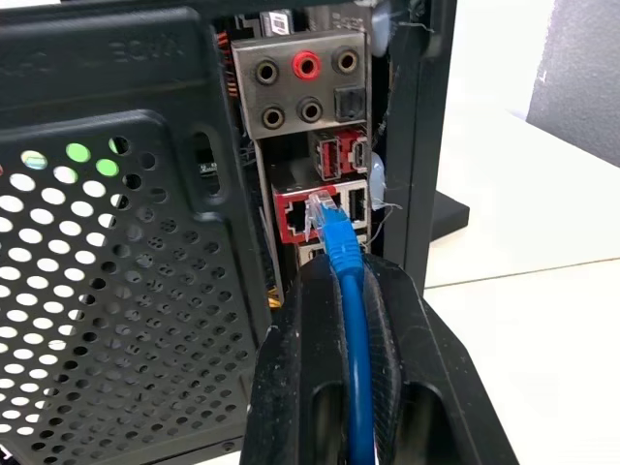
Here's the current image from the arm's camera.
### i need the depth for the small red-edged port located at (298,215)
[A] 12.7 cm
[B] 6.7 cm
[A] 12.7 cm

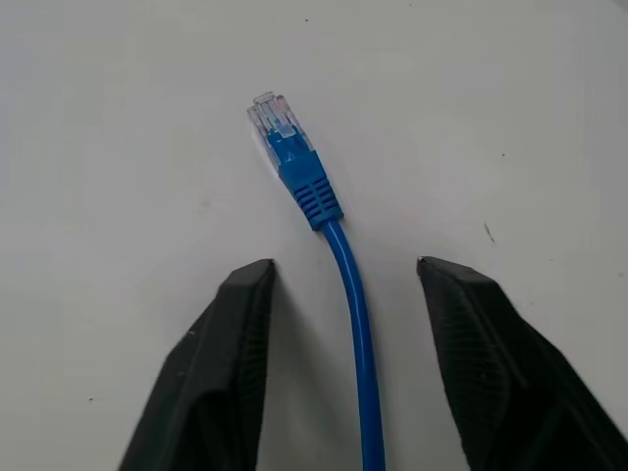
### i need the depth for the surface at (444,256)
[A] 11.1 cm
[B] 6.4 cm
[A] 11.1 cm

